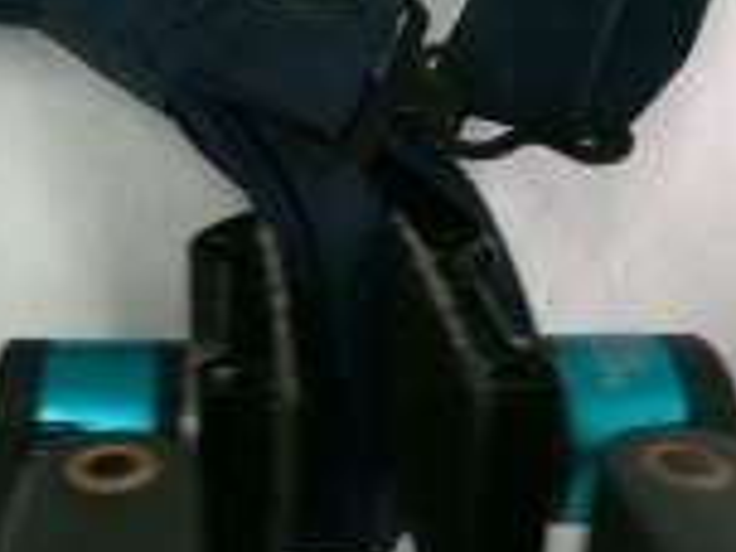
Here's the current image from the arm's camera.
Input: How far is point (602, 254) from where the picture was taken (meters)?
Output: approx. 0.117 m
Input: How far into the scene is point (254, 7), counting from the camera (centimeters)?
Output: approx. 8.5 cm
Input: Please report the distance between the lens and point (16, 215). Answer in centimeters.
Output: approx. 10.7 cm
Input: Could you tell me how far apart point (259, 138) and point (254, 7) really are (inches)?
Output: approx. 0.4 in
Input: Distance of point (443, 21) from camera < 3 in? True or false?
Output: false
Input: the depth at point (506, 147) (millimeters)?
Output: approx. 113 mm
